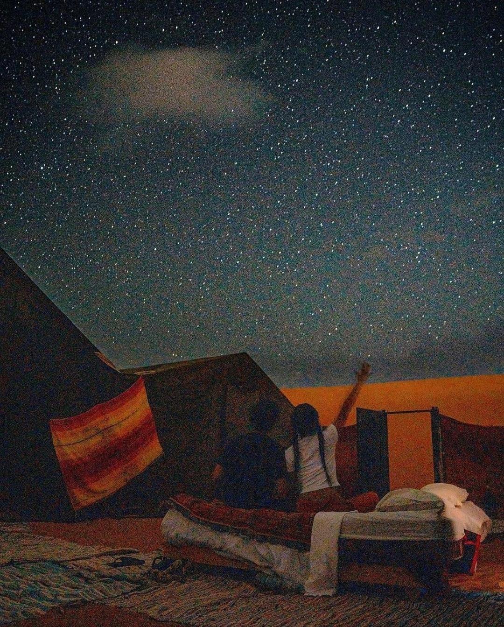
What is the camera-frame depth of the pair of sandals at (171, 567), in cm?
296.9
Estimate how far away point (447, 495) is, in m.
3.199
